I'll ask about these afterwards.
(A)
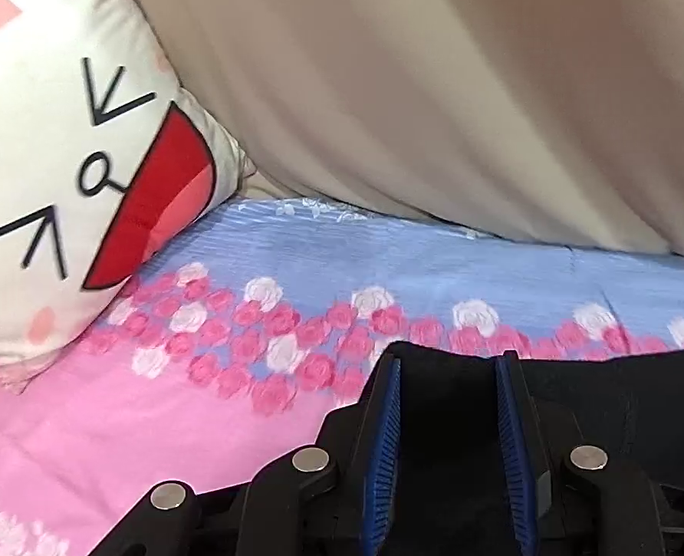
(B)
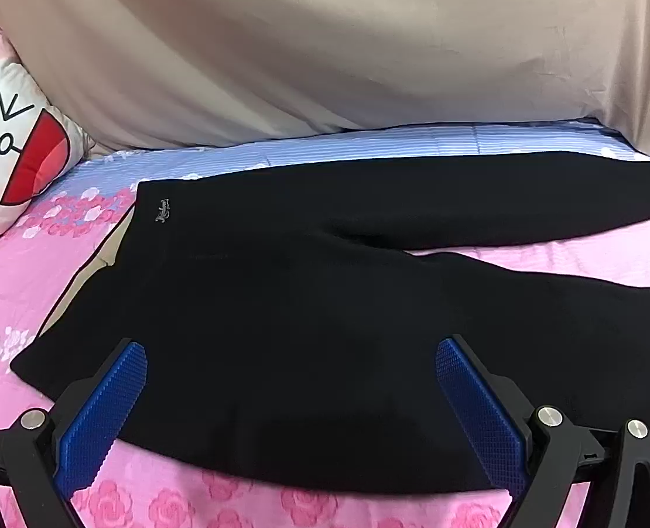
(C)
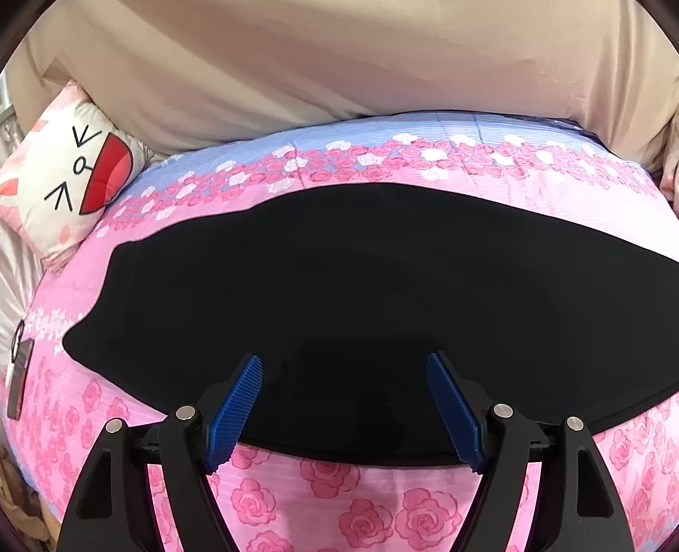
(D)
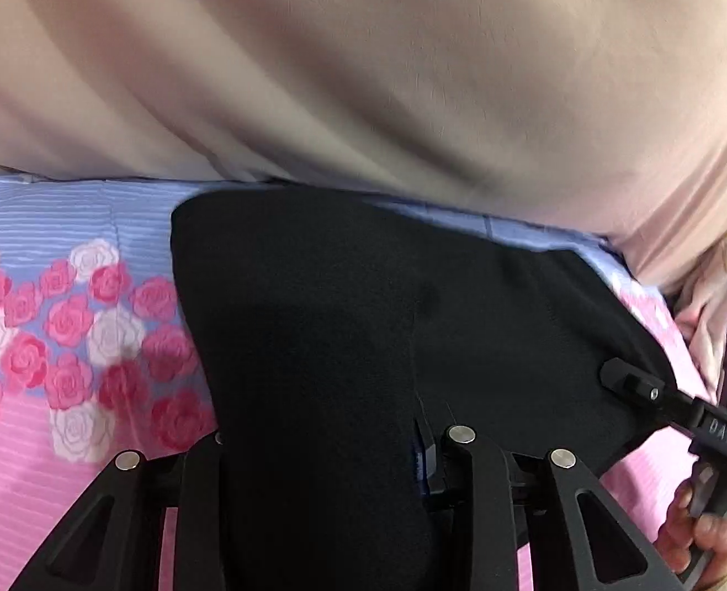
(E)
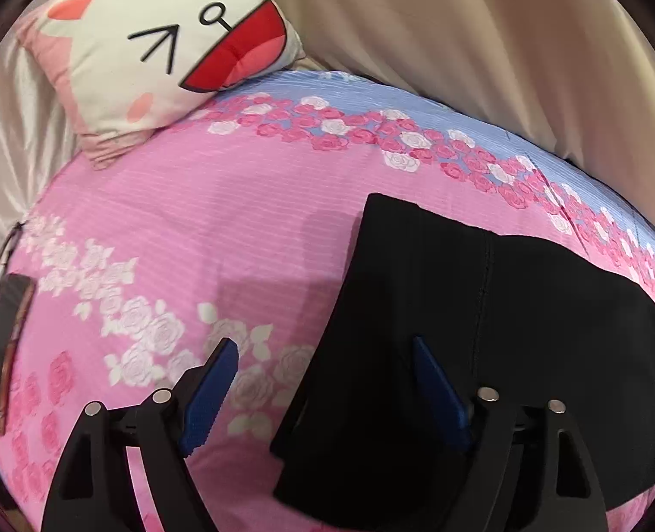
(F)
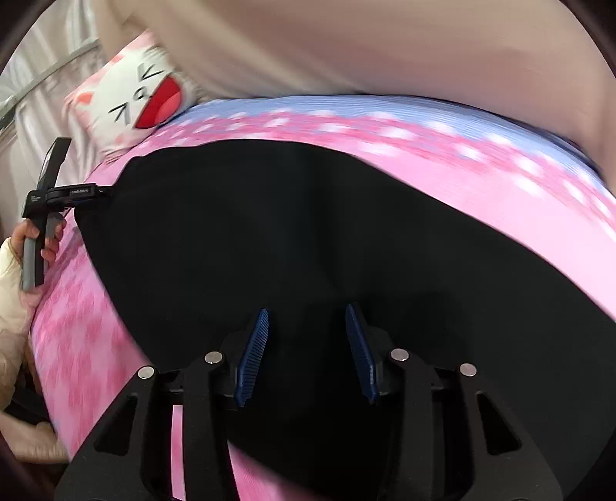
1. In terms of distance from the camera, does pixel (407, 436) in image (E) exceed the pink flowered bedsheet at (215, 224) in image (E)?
no
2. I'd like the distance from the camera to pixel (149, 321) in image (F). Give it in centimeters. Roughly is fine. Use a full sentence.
Looking through the camera, pixel (149, 321) in image (F) is about 15 centimetres away.
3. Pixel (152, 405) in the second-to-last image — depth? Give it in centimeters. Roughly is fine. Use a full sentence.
Pixel (152, 405) in the second-to-last image appears at a camera distance of 6 centimetres.
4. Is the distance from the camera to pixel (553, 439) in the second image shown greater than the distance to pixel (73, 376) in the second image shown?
no
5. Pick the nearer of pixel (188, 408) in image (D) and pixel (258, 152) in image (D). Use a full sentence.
Between pixel (188, 408) in image (D) and pixel (258, 152) in image (D), the one more in the foreground is pixel (188, 408) in image (D).
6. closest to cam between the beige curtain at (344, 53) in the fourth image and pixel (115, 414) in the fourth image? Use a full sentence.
When the beige curtain at (344, 53) in the fourth image and pixel (115, 414) in the fourth image are compared by distance to the camera, the closer is pixel (115, 414) in the fourth image.
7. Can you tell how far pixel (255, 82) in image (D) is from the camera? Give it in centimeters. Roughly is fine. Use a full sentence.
Pixel (255, 82) in image (D) sits 15 centimetres from the camera.
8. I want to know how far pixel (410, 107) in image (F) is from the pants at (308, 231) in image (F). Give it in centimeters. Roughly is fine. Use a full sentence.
The segment joining pixel (410, 107) in image (F) and the pants at (308, 231) in image (F) has a length of 29 centimetres.
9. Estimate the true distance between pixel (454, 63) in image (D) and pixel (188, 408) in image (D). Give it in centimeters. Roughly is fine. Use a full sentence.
The vector from pixel (454, 63) in image (D) to pixel (188, 408) in image (D) has a length of 21 centimetres.
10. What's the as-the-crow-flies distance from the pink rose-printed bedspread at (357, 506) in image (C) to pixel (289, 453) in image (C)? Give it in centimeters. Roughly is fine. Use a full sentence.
From the pink rose-printed bedspread at (357, 506) in image (C) to pixel (289, 453) in image (C) it is 5 centimetres.
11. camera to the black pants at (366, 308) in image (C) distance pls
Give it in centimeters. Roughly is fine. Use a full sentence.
The range from the camera to the black pants at (366, 308) in image (C) is 17 centimetres.
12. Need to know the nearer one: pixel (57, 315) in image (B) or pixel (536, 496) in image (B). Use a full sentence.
For pixel (57, 315) in image (B) versus pixel (536, 496) in image (B), closer to the camera is pixel (536, 496) in image (B).
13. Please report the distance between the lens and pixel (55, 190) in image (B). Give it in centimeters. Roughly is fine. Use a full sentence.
Seen from the camera, pixel (55, 190) in image (B) lies at a depth of 50 centimetres.
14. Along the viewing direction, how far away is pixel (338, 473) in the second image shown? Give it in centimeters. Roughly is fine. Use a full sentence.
Pixel (338, 473) in the second image shown has a depth from the camera of 19 centimetres.
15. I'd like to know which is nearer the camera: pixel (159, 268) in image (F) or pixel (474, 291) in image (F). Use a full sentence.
In the depth comparison of pixel (159, 268) in image (F) and pixel (474, 291) in image (F), the closer one is pixel (474, 291) in image (F).
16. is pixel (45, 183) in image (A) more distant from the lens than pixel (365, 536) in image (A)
yes
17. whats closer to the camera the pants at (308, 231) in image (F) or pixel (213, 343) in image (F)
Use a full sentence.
Looking at the pants at (308, 231) in image (F) and pixel (213, 343) in image (F), the camera sits closer to pixel (213, 343) in image (F).
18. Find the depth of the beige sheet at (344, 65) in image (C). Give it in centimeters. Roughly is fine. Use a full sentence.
From the lens, the beige sheet at (344, 65) in image (C) is about 30 centimetres away.
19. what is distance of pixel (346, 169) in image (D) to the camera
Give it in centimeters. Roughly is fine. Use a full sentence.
Pixel (346, 169) in image (D) lies at roughly 23 centimetres from the camera.
